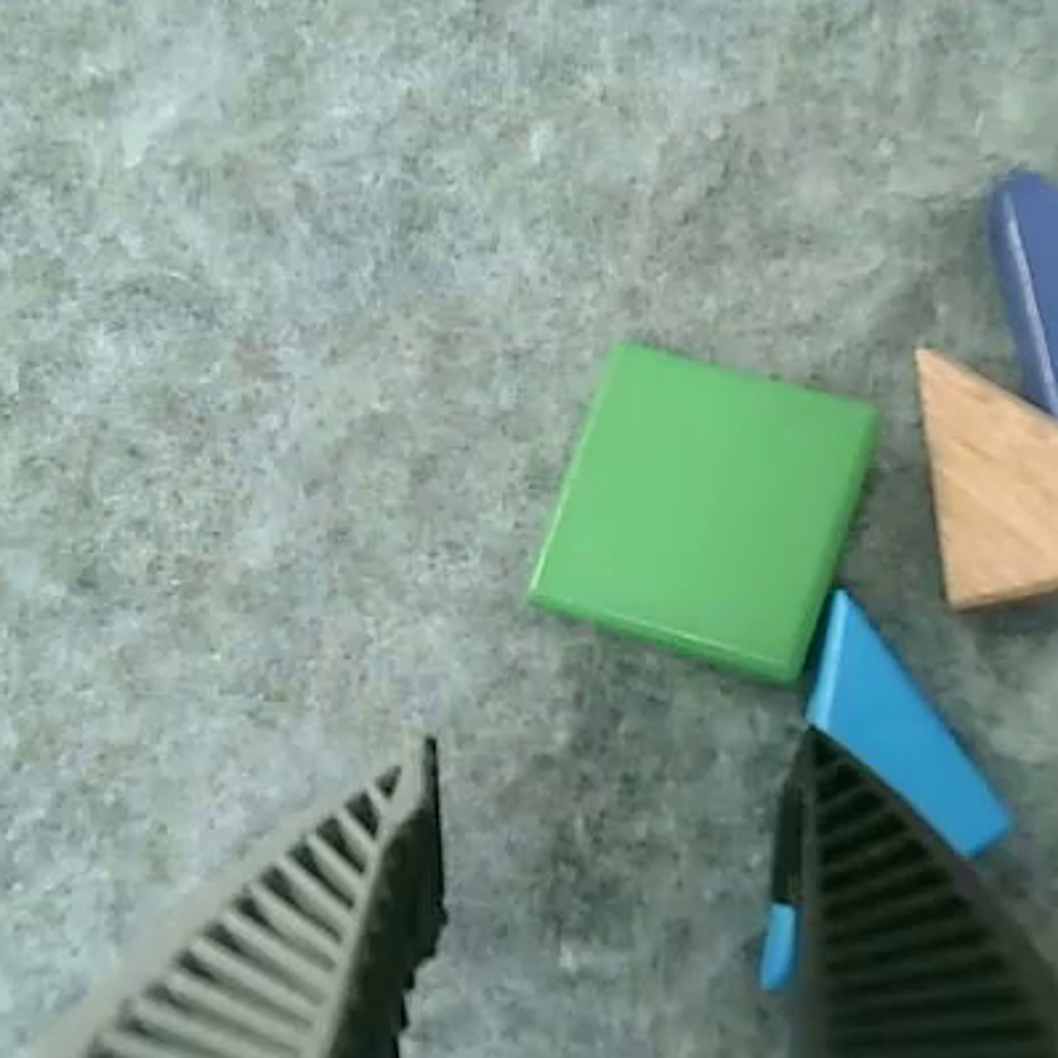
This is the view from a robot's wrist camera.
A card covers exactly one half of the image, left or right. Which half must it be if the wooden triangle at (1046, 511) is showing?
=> Left
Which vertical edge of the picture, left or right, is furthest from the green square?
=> Left
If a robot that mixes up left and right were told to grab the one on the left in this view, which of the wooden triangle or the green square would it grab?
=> The wooden triangle
